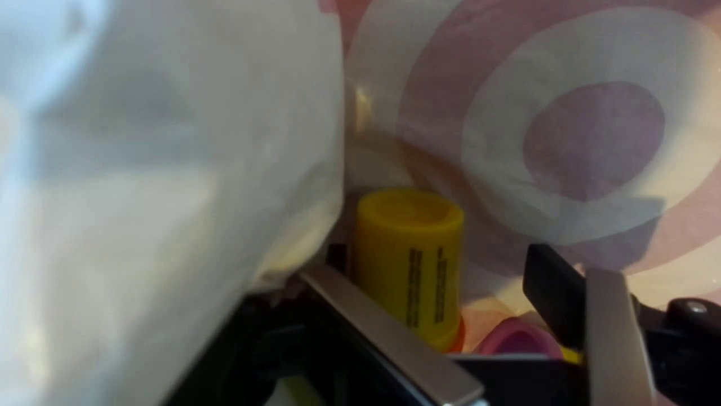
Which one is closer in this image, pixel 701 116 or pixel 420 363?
pixel 420 363

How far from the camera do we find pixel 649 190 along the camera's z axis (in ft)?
0.487

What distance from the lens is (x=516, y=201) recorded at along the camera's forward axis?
0.158 metres

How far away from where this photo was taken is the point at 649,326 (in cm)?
11.4

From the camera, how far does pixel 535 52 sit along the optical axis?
0.131 metres

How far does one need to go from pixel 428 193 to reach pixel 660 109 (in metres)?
0.079

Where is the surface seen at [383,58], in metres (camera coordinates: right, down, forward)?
(0.007, -0.049, 0.138)

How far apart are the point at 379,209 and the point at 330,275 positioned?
27 millimetres

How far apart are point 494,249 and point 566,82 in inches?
2.73

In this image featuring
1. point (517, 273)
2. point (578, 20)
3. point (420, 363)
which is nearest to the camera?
point (420, 363)

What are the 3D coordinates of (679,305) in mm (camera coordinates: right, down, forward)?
(87, 28, 114)

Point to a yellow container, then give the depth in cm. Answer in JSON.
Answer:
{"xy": [412, 259], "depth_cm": 12.3}

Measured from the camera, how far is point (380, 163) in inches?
6.21

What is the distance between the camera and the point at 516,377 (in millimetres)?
87

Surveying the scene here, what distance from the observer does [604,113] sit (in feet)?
0.450

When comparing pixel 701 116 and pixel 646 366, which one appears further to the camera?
pixel 701 116

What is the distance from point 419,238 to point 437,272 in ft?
0.041

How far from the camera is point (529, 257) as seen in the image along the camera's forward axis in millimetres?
155
